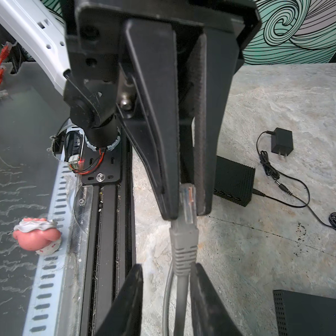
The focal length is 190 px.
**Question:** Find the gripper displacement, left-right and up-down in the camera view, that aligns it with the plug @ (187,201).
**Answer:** Right 1.2 cm and up 3.2 cm.

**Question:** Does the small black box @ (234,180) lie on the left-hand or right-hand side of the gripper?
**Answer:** Right.

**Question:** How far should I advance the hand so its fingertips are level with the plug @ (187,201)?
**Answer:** Around 1.3 cm.

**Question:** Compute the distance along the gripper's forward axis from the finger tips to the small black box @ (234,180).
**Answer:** Around 22.8 cm.

